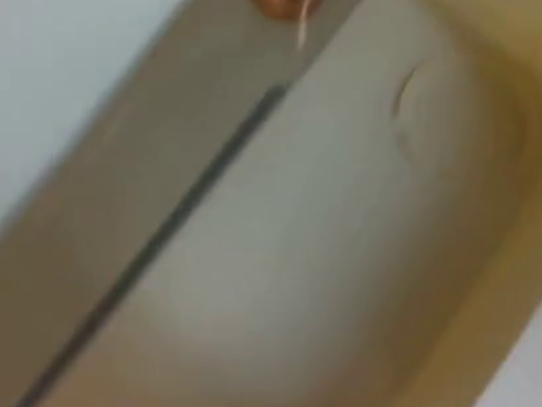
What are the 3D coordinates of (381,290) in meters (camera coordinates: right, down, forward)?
(0.054, 0.043, 0.397)

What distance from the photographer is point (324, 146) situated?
41.5cm

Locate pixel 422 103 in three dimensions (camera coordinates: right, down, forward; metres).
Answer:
(0.079, -0.052, 0.421)

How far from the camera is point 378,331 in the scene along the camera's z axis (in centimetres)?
39.1

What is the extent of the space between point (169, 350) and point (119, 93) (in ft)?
0.44

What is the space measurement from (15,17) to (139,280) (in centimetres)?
15.8

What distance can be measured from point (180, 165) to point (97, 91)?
60 millimetres

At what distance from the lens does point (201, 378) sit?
0.39 metres

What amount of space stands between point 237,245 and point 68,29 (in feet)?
0.48

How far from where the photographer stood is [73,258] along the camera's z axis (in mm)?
400

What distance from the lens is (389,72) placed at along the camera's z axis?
1.392 ft

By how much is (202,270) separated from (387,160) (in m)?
0.11

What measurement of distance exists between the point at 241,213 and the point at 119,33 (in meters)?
0.12

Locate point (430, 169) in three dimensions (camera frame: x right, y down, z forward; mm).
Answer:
(81, -17, 412)

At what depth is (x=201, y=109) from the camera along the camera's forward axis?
1.375 feet

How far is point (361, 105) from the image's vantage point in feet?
1.38

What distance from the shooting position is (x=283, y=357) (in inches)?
15.27

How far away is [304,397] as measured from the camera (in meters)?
0.38
